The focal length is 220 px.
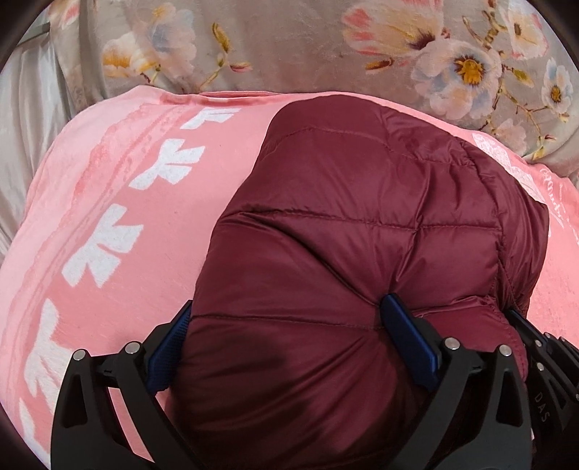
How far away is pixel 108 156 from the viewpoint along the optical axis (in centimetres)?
25.5

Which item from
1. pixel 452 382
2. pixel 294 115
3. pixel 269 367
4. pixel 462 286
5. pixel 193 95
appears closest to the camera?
pixel 452 382

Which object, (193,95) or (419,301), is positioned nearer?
(419,301)

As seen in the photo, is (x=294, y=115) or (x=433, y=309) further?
(x=294, y=115)

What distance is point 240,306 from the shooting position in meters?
0.082

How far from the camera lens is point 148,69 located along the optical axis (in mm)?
317

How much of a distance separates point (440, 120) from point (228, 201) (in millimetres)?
443

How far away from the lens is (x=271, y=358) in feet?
0.234

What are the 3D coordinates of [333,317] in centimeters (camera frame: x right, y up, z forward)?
(1.9, -3.5, 8.9)

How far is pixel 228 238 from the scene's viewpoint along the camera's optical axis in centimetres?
10.3

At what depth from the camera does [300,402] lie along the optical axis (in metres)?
0.062

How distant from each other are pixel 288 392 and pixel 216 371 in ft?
0.088

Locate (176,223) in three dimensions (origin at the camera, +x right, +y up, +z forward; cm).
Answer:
(-11.1, 1.0, 19.9)

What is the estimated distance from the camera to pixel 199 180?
0.797ft

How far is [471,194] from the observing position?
100 mm

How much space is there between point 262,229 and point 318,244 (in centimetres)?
2.6

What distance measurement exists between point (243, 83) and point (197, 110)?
0.352 ft

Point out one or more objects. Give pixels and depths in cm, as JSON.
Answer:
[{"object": "pink blanket", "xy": [145, 253], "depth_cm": 17.5}, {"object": "floral cover", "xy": [290, 47], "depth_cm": 28.4}, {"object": "maroon puffer jacket", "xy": [362, 203], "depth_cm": 10.3}]
